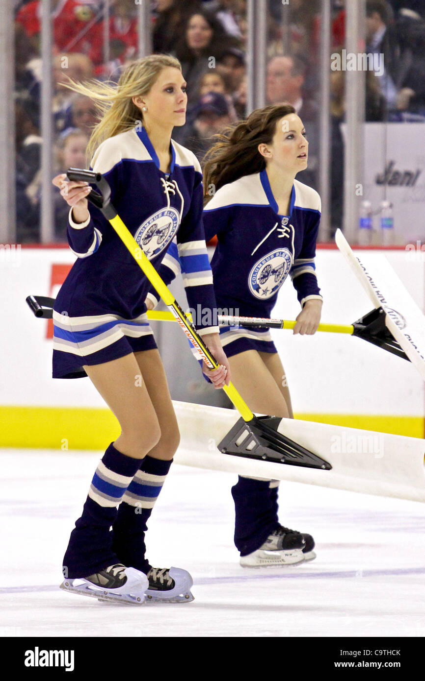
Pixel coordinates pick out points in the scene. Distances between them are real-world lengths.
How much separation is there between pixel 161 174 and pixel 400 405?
507 cm

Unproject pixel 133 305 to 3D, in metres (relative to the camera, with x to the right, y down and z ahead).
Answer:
(-0.18, -0.08, 4.58)

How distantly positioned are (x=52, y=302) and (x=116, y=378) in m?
1.29

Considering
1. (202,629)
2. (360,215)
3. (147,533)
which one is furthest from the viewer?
(360,215)

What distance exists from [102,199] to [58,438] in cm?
591

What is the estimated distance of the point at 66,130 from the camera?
11977mm

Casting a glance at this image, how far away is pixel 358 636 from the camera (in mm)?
3953

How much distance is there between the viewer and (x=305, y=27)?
481 inches

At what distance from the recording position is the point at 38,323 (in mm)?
10109

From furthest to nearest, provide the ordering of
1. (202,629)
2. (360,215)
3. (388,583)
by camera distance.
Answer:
(360,215), (388,583), (202,629)

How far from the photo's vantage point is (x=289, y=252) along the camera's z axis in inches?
222

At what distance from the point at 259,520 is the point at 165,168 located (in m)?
1.40

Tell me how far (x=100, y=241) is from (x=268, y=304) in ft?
4.70

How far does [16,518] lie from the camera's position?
6.79 m

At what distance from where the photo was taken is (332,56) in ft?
39.0

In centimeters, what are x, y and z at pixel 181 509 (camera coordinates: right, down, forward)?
(-11, 61, 723)

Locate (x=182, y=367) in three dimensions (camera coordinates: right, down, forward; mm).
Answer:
(-161, 145, 10883)

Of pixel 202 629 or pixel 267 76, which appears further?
pixel 267 76

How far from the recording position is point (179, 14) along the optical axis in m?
12.6

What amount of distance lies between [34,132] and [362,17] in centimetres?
203

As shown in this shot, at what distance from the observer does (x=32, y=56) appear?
38.3 feet

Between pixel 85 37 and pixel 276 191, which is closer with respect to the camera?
pixel 276 191

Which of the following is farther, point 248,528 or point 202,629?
point 248,528
